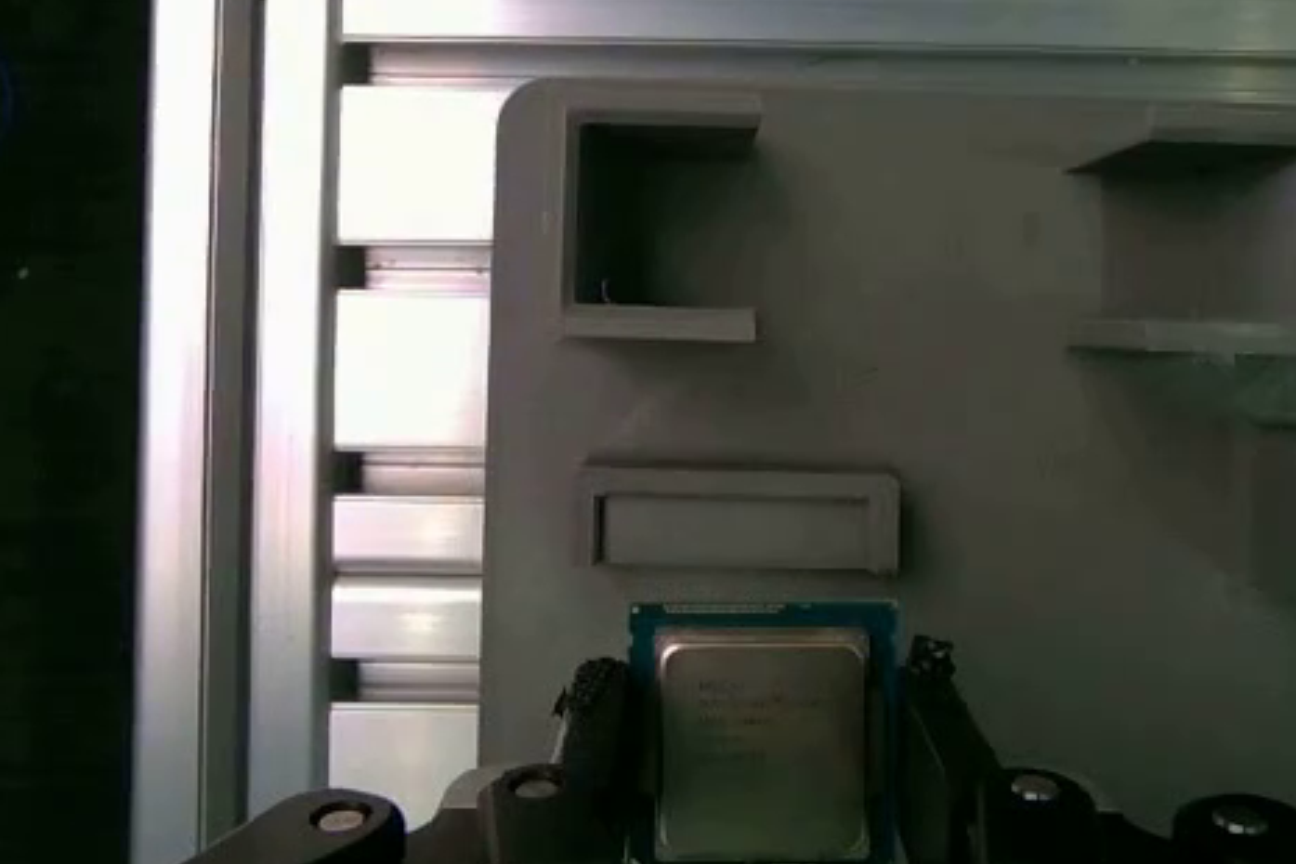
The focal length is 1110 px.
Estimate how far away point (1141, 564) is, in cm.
20.9
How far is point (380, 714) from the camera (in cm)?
21.4
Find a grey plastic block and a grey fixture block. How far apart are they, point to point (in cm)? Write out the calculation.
Grey plastic block: pixel (653, 519), depth ≈ 19.9 cm
Grey fixture block: pixel (1230, 207), depth ≈ 19.8 cm
Difference across the image ≈ 11.8 cm
Depth difference = 19.9 − 19.8 = 0.1 cm
Distance = √(difference across the image² + depth difference²) = √(11.8² + 0.1²) = 11.8 cm
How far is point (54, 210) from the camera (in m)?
1.078
